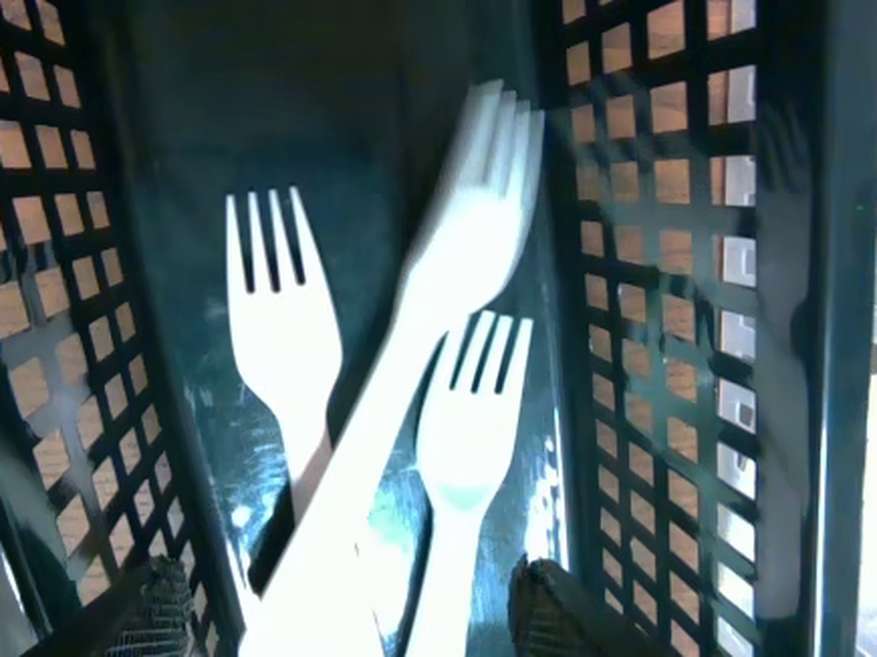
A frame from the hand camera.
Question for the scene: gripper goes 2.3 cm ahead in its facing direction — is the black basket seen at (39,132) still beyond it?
Yes
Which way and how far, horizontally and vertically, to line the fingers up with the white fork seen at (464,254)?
Right by 2.9 cm, then up by 2.8 cm
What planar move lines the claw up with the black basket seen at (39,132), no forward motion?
Left by 5.3 cm, then up by 5.8 cm
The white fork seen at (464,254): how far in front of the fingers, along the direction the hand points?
Roughly 7.7 cm
